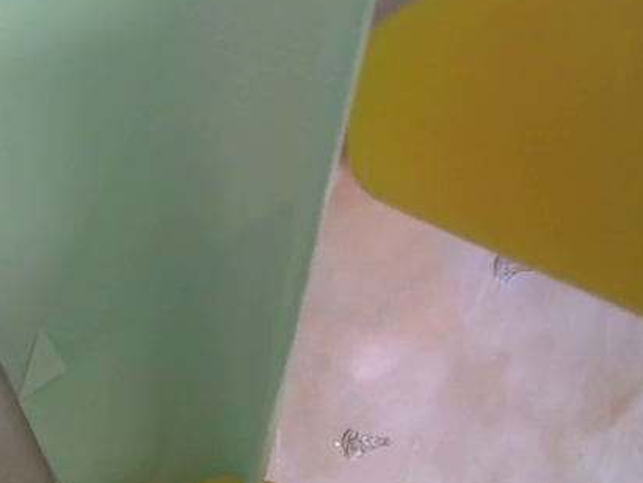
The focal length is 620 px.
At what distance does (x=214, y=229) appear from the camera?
0.309ft

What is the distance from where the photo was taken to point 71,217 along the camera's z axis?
0.080 meters

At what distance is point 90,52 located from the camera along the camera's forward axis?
0.264 ft

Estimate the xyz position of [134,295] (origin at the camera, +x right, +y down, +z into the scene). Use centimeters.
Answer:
(-2.7, 0.8, 8.6)

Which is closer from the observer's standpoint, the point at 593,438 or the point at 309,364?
the point at 309,364

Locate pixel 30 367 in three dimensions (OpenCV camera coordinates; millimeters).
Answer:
(-38, 17, 77)

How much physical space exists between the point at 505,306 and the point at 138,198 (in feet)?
0.290

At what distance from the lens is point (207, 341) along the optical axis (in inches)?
3.70

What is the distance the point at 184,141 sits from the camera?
3.56 inches

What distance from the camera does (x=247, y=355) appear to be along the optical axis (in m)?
0.099

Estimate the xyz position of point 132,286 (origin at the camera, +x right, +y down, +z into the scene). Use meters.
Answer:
(-0.027, 0.006, 0.086)

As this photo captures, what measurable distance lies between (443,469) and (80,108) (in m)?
0.100

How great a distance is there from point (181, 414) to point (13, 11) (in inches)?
2.36

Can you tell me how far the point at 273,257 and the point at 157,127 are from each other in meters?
0.028

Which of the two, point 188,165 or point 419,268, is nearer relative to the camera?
point 188,165

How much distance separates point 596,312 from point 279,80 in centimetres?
10.9

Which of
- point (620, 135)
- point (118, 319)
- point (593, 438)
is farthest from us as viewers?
point (593, 438)

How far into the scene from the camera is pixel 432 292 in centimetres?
12.6

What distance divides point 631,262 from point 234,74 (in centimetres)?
6.6

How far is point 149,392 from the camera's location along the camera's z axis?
88 millimetres

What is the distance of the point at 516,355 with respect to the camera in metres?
0.144

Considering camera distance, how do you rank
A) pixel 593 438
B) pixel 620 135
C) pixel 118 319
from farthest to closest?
pixel 593 438 → pixel 118 319 → pixel 620 135

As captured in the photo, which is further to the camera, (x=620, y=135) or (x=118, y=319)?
(x=118, y=319)
